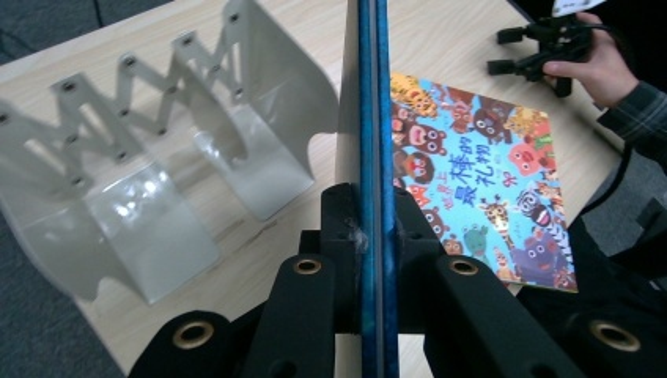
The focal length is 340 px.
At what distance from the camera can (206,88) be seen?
32.5 cm

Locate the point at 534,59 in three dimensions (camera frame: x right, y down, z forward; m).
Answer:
(0.302, -0.196, 0.511)

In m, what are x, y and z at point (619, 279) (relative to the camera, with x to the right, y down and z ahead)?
(0.426, 0.135, 0.506)

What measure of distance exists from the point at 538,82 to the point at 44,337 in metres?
1.213

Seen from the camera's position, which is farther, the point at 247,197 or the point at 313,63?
the point at 247,197

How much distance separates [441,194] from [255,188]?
8.87 inches

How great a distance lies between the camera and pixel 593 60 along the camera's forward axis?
19.00 inches

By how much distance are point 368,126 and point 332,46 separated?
1.526 feet

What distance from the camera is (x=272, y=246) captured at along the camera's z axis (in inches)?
15.27

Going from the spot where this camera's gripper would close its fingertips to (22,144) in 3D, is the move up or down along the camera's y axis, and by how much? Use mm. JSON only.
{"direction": "up", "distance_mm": 42}

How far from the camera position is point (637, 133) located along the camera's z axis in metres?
0.478

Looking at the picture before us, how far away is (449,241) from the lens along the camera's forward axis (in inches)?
15.66

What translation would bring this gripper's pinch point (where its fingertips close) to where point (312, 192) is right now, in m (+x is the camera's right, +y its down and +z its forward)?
(-0.036, -0.003, 0.307)

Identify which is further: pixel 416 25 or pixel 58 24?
pixel 58 24

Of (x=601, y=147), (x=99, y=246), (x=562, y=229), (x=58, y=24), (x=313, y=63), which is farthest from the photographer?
(x=58, y=24)

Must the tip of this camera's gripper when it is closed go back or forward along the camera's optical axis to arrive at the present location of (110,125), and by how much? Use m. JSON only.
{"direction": "forward", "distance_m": 0.190}

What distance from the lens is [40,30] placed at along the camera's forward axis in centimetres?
111.4

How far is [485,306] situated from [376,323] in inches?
0.97

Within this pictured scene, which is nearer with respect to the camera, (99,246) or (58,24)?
(99,246)

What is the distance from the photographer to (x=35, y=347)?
818 mm

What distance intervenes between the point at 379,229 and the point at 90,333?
3.446 feet

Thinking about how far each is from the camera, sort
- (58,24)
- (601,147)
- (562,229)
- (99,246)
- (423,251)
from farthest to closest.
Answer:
(58,24), (601,147), (562,229), (99,246), (423,251)

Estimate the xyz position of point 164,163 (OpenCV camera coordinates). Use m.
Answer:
(-0.196, -0.030, 0.393)

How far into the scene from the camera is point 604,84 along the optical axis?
0.478 m

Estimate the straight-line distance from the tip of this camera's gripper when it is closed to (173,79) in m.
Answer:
0.285

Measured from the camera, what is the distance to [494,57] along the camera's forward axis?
0.577 meters

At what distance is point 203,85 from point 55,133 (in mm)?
124
